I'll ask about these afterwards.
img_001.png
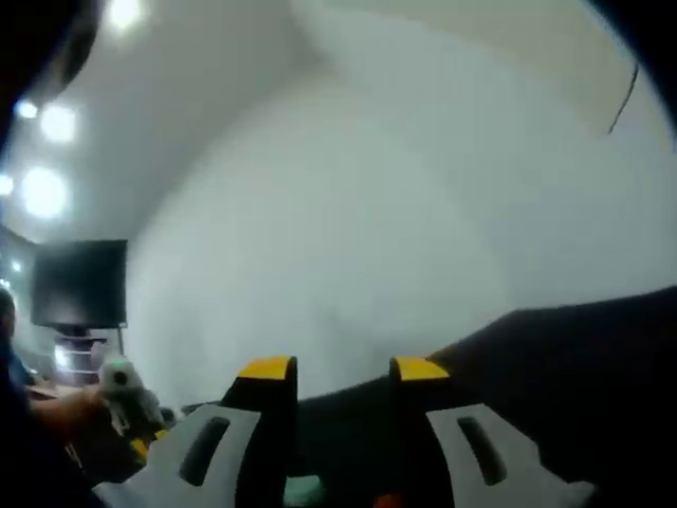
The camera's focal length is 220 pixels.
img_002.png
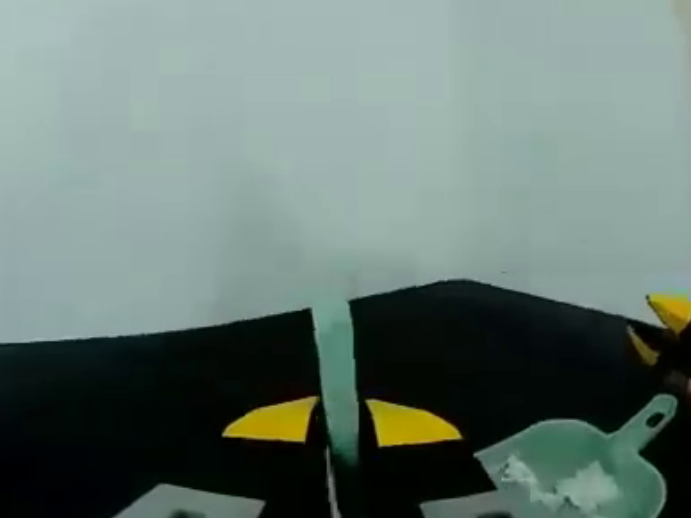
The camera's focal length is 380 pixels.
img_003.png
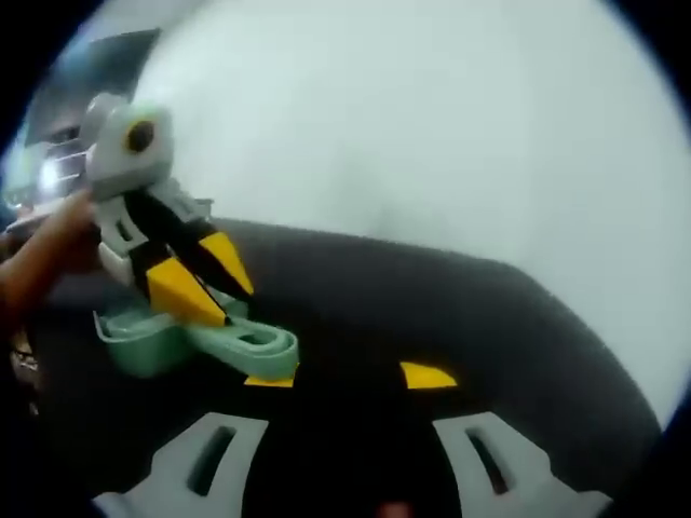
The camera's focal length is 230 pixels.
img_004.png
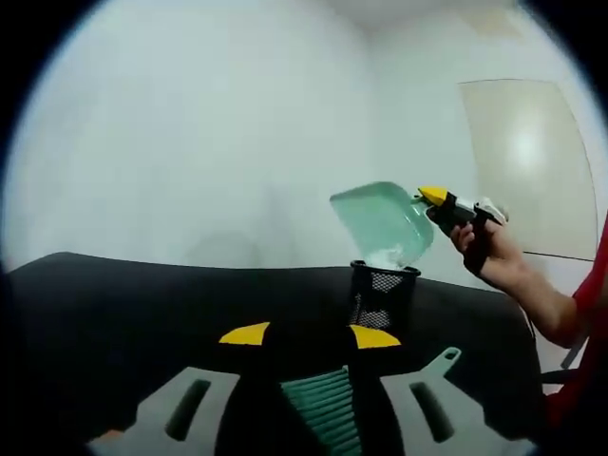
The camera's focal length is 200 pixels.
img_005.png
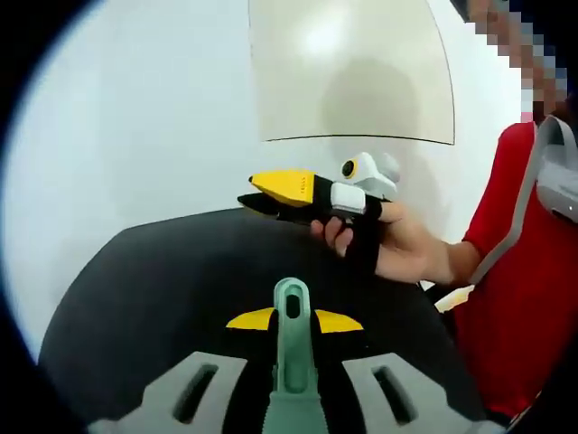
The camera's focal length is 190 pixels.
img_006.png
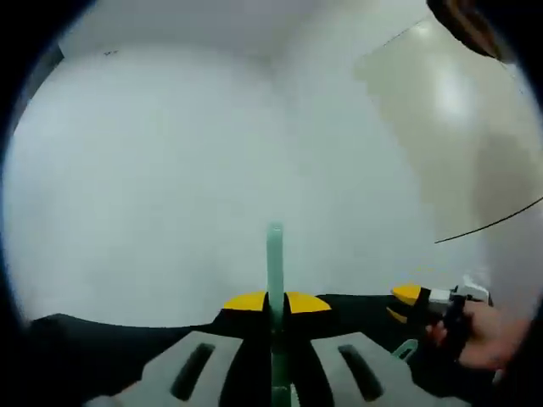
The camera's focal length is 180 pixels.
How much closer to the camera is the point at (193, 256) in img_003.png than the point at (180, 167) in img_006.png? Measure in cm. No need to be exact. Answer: 48 cm
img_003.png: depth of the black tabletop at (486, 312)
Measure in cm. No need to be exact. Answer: About 23 cm
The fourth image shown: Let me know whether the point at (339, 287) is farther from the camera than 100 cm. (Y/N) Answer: N
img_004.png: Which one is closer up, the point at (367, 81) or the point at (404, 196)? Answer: The point at (404, 196)
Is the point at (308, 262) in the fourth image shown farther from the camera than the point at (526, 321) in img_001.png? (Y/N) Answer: Y
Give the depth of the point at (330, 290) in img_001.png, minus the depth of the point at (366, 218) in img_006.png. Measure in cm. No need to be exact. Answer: 11 cm
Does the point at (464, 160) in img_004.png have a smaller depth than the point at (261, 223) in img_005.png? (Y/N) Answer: N
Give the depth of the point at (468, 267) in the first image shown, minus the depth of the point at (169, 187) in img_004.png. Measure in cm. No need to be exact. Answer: 14 cm
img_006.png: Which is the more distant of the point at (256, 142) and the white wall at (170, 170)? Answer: The point at (256, 142)
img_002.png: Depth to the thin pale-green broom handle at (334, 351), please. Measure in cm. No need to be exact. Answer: About 10 cm
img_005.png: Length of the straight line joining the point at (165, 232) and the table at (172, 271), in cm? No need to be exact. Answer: About 17 cm
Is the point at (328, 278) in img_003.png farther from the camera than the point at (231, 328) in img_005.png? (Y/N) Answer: Y
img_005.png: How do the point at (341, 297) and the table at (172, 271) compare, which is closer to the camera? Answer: The point at (341, 297)
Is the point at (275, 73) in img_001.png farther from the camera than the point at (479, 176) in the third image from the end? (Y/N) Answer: Y
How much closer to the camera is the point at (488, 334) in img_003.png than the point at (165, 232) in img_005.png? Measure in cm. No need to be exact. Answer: 19 cm
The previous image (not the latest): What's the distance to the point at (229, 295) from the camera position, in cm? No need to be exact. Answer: About 21 cm
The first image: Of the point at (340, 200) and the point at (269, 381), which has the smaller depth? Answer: The point at (269, 381)
